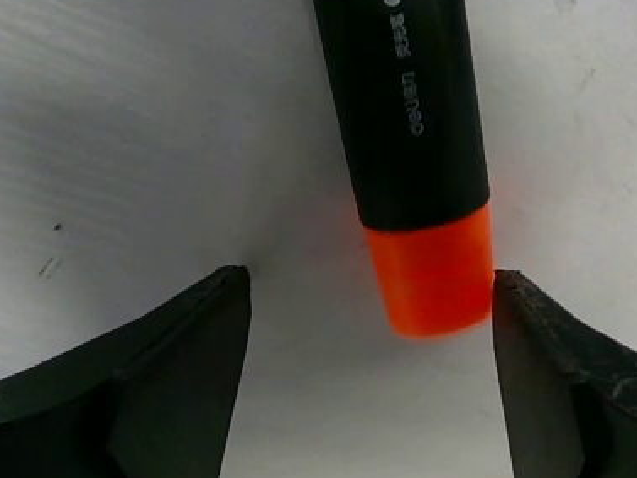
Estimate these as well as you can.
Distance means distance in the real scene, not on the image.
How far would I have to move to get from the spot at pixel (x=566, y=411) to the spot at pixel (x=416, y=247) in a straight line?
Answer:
2.3 inches or so.
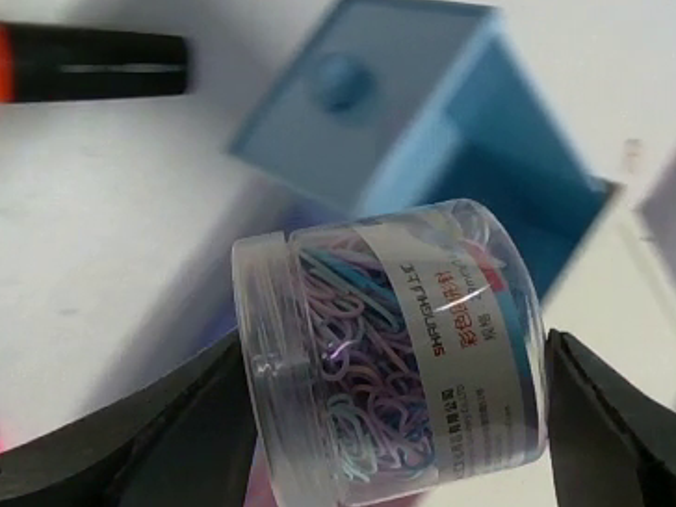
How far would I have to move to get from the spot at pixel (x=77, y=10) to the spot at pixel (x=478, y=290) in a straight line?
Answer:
8.9 inches or so.
